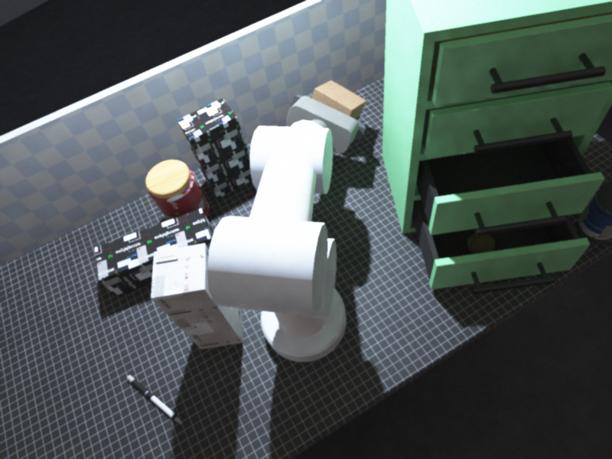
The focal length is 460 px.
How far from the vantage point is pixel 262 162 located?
0.708 meters

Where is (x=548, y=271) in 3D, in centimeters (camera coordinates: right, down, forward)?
(39.5, 6.8, 74.2)

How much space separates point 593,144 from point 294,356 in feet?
2.341

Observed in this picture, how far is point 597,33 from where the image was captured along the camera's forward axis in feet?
1.648

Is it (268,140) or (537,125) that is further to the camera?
(268,140)

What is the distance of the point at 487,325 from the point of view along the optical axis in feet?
2.391

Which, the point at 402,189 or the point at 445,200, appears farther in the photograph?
the point at 402,189

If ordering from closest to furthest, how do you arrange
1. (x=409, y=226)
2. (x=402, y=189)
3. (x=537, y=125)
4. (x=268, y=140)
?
(x=537, y=125) < (x=268, y=140) < (x=402, y=189) < (x=409, y=226)

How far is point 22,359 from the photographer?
2.610 ft

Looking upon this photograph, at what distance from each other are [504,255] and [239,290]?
419mm

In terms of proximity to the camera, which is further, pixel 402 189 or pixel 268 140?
pixel 402 189

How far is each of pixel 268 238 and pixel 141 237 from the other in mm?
417

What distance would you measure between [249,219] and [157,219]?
472mm

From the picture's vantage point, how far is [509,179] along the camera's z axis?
73.5cm

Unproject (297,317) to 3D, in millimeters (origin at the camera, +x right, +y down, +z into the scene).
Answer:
(-13, 125, 647)

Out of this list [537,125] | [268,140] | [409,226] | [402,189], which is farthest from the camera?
[409,226]

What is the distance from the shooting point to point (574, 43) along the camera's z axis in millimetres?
511

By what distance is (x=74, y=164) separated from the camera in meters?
1.014

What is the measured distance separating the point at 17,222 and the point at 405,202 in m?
0.881

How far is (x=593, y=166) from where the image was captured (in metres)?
0.867

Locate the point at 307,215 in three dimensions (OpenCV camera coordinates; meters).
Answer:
(0.002, -0.018, 0.584)

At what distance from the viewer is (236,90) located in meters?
1.090

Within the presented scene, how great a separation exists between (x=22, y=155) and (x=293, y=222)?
2.391 ft
